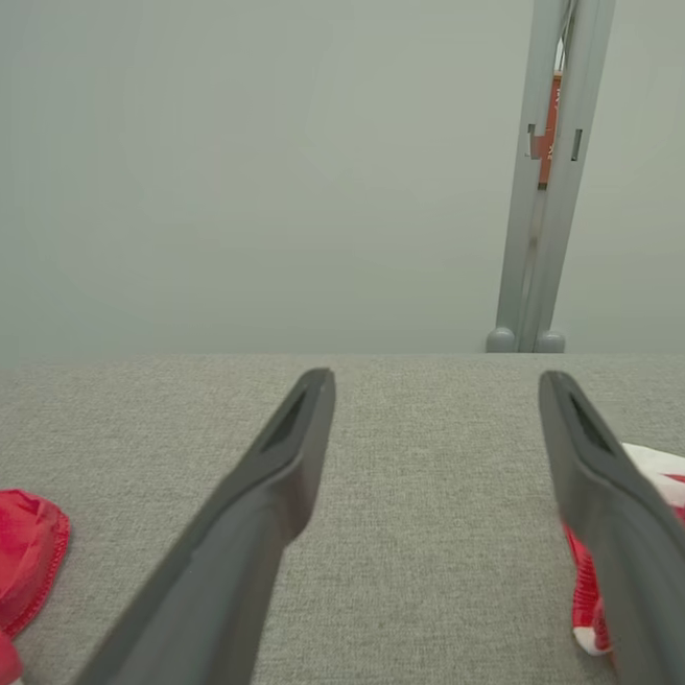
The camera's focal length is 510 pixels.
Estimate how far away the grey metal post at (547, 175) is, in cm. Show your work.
True size ≈ 8.0 cm
Endpoints: (513, 171), (581, 180)
Size in the image = √((581 - 513)² + (180 - 171)²) = 69 px
Distance = focal length · true size / size in the image = 510 · 8.0 / 69 = 59.1 cm
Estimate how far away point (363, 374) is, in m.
0.356
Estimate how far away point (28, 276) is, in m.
0.621
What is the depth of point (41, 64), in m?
0.512
